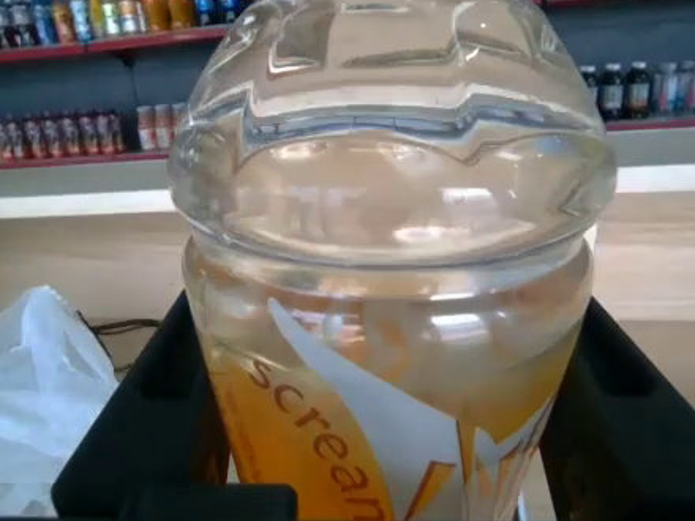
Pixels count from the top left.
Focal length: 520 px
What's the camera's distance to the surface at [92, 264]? 528 millimetres
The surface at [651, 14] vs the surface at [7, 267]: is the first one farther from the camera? yes
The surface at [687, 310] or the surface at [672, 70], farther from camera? the surface at [672, 70]
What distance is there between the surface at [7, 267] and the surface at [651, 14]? 1953 millimetres
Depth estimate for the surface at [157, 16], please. 1717 millimetres
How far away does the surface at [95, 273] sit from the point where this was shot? 532 millimetres
